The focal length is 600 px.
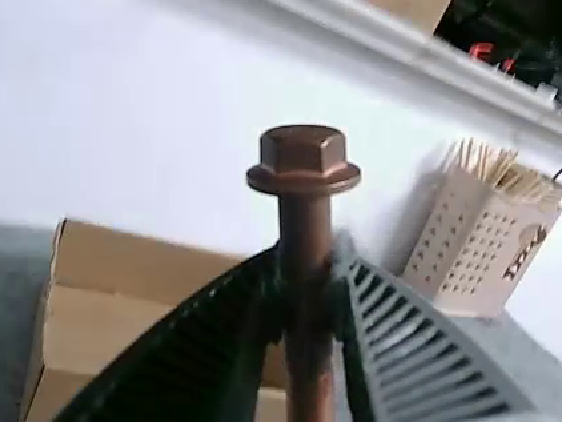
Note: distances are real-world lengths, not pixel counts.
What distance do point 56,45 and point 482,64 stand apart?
1.208ft

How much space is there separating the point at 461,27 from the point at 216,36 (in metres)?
0.282

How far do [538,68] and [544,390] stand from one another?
0.319 meters

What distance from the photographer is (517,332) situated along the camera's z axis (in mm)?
696

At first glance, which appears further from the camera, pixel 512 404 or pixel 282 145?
pixel 282 145

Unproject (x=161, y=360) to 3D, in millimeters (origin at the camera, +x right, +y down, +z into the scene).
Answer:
(-19, 23, 98)

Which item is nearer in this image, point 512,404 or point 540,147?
point 512,404

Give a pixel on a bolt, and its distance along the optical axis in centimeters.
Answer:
(302, 250), 11.5 centimeters

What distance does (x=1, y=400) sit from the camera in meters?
0.333

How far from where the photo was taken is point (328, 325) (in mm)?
121

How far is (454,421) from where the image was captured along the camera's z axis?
3.15 inches

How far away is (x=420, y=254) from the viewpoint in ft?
2.170

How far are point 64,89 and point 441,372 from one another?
0.421 m

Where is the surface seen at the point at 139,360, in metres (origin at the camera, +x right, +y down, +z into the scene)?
(-0.022, 0.023, 0.098)

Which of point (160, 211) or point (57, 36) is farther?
point (160, 211)

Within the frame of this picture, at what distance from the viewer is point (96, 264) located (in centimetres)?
44.4

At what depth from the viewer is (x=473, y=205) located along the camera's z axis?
59.9 centimetres

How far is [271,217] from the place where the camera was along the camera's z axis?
23.38 inches
